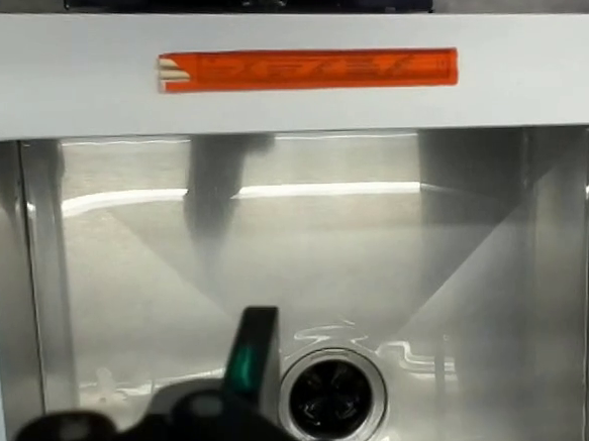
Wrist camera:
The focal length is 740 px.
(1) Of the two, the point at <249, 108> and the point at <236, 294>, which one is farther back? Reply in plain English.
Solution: Looks like the point at <236, 294>.
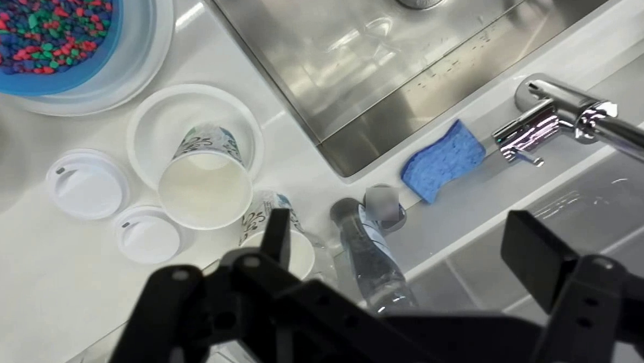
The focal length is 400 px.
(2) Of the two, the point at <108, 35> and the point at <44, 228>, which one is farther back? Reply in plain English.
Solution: Looks like the point at <44, 228>.
